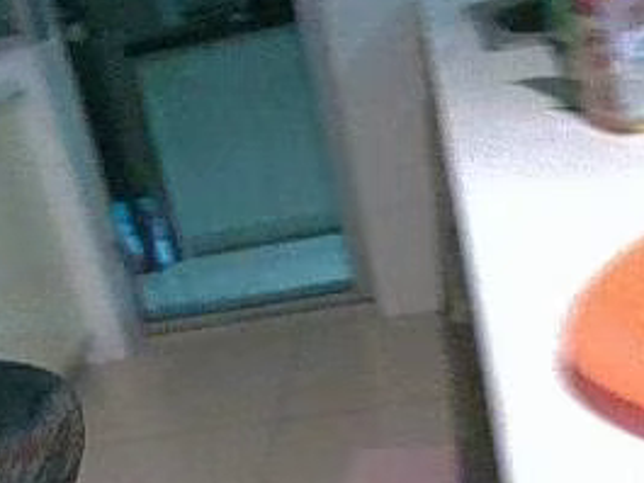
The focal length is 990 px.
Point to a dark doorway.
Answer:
(210, 64)

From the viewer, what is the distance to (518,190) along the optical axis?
606mm

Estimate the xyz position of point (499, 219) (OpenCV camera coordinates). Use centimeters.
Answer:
(10.0, -1.1, 56.4)

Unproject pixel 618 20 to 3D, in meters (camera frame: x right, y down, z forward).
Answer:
(0.187, -0.139, 0.646)

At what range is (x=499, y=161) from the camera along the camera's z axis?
681mm

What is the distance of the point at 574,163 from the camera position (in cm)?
63.6

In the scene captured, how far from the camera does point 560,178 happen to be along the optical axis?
2.019ft

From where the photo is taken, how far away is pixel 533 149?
690 millimetres

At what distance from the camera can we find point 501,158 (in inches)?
27.03

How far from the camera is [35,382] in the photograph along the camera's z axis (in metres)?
0.09

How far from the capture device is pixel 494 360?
0.40m
